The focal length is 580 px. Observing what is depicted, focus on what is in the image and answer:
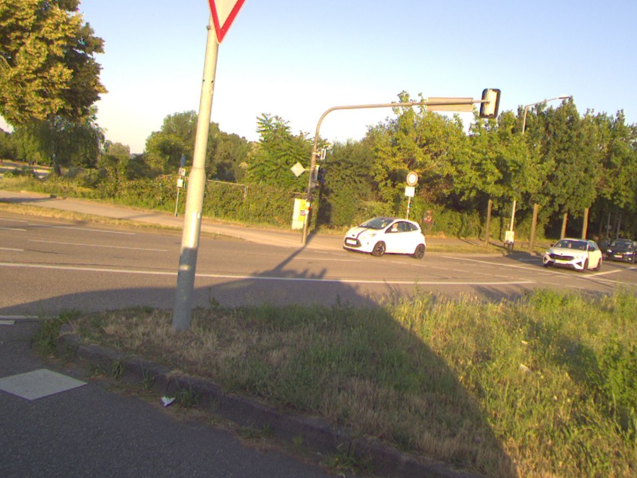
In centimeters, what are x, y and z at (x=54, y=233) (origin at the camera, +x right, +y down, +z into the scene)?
(-696, -16, 1563)

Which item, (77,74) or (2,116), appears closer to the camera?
(2,116)

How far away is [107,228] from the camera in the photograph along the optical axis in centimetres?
1956

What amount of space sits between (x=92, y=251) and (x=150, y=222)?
35.1 feet

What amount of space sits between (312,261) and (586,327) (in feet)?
30.1

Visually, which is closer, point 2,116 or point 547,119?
point 2,116

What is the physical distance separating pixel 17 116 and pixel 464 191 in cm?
2475

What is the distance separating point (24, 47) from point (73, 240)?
8.10m

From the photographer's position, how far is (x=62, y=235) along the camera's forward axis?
1525cm

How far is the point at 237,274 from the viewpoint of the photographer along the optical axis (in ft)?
38.6

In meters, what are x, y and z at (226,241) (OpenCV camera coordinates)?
(-3.17, 0.08, 20.24)

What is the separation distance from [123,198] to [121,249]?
2100cm

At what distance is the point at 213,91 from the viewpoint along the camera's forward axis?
5504 millimetres

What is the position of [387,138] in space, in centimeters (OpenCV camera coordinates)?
(428, -596, 3514)

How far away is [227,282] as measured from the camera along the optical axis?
10.3 metres

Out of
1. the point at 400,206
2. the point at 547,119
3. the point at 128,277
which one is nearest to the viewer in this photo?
the point at 128,277

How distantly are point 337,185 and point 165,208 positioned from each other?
9.79 m

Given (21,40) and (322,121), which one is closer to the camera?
(21,40)

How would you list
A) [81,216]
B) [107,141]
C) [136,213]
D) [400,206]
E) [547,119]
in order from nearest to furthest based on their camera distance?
[81,216], [136,213], [400,206], [547,119], [107,141]

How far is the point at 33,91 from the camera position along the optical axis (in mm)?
20233

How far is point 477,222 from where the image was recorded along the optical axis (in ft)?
155

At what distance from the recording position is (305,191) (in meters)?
32.7

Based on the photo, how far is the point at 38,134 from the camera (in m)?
48.0
